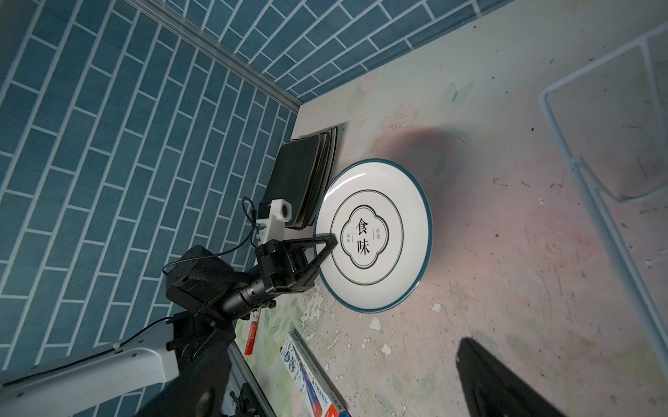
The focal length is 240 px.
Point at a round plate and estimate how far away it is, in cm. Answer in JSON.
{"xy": [374, 207], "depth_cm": 30.4}
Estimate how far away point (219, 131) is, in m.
0.677
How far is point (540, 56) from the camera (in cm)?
28.1
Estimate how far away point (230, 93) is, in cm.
68.9
